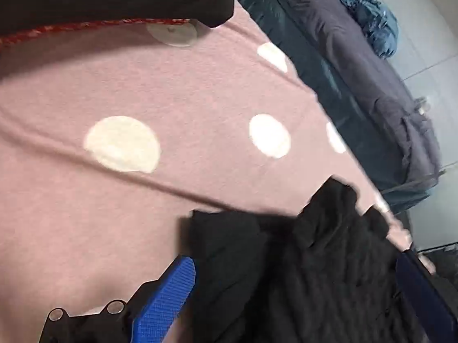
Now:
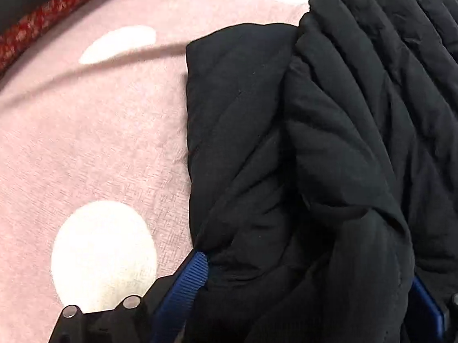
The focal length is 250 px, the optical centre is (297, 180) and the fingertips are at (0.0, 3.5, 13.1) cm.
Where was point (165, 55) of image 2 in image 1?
[165, 191]
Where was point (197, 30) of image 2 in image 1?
[193, 170]
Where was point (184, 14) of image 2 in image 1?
[186, 133]
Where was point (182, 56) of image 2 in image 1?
[178, 199]
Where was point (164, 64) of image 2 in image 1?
[164, 199]
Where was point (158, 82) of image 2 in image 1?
[159, 217]
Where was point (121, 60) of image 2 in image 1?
[128, 176]
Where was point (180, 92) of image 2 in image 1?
[174, 235]
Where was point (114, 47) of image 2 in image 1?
[122, 144]
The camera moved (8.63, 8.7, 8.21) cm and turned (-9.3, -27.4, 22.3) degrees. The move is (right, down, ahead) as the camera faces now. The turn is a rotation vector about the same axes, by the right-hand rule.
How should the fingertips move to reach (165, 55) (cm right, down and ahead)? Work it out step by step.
Same point in image 1: (165, 191)
Lens distortion: too large to triangulate
Estimated depth ≈ 14.7 cm
Right of the camera ≈ -9.6 cm
Down from the camera ≈ -9.2 cm
From the fingertips = (right, down, depth) − fingertips = (-9.6, -9.2, 14.7) − (0.0, 3.5, 13.1) = (-9.6, -12.7, 1.6) cm
Between the fingers? no
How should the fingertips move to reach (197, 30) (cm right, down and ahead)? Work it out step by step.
Same point in image 1: (193, 170)
Lens distortion: too large to triangulate
Estimated depth ≈ 16.2 cm
Right of the camera ≈ -8.0 cm
Down from the camera ≈ -12.1 cm
From the fingertips = (right, down, depth) − fingertips = (-8.0, -12.1, 16.2) − (0.0, 3.5, 13.1) = (-8.0, -15.6, 3.1) cm
Between the fingers? no
